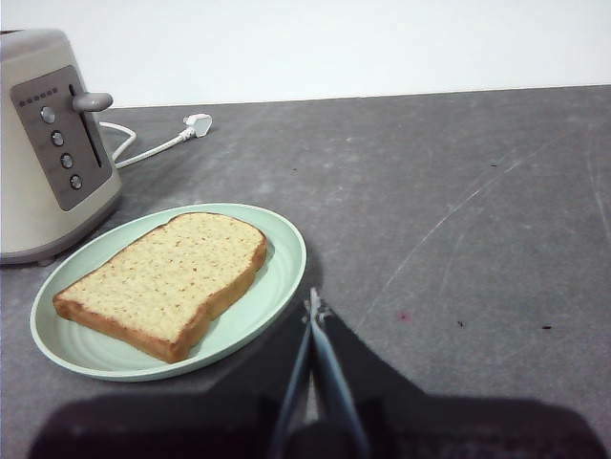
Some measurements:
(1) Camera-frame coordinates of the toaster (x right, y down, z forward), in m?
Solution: (-0.220, -0.045, 0.378)
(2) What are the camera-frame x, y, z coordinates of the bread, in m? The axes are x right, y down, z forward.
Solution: (-0.112, 0.049, 0.309)
